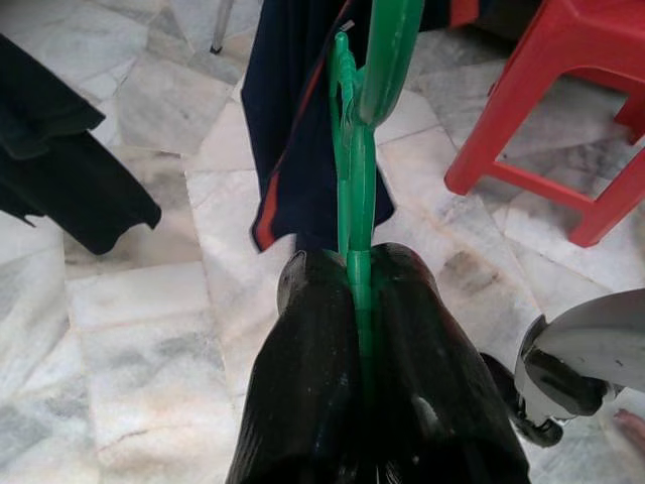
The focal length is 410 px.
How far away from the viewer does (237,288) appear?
2.886 ft

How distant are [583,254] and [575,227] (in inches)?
2.38

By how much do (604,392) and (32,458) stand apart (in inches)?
38.12

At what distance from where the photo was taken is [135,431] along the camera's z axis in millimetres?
793

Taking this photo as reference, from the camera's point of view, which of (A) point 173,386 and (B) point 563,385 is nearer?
(B) point 563,385

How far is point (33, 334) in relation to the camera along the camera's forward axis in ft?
2.908

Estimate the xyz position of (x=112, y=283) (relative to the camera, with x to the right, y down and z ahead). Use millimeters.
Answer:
(-480, 91, 909)

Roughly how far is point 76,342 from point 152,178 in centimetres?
40.6

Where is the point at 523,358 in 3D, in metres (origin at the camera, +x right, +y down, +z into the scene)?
(0.220, 0.130, 0.460)

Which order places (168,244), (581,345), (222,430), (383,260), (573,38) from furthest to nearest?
(168,244) > (222,430) > (573,38) > (581,345) > (383,260)

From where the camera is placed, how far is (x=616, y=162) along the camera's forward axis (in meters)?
0.945

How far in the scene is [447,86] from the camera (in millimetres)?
1033

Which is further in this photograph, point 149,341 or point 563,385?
point 149,341

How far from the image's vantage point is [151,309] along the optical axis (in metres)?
0.880

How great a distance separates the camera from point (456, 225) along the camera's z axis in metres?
0.904

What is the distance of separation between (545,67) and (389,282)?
733 millimetres

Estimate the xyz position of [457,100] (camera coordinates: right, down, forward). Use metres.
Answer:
(0.321, -0.354, 1.016)

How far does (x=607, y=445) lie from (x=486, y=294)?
0.328 meters

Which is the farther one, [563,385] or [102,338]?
[102,338]

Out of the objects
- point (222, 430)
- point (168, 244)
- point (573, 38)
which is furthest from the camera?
point (168, 244)

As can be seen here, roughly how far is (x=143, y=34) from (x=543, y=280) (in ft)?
4.114

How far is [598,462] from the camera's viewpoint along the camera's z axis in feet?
2.383

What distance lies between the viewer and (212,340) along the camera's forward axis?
2.769ft
